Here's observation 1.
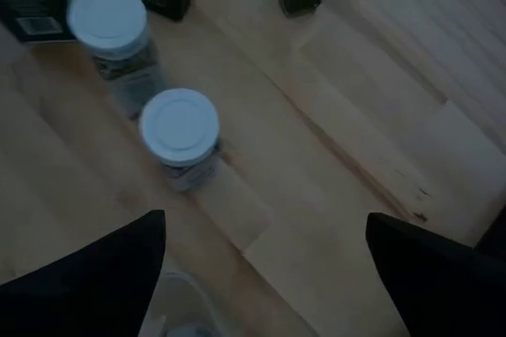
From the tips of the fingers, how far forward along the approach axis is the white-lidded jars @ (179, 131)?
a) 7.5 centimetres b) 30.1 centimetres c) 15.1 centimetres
a) 7.5 centimetres
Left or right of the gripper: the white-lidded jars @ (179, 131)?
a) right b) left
b) left
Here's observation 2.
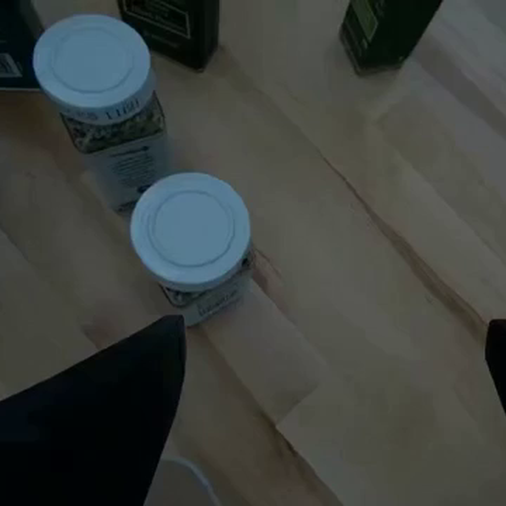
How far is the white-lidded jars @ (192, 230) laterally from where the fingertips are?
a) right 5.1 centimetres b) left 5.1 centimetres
b) left 5.1 centimetres
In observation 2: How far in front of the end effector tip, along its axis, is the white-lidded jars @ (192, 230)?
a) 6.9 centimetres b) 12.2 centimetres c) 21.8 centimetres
a) 6.9 centimetres
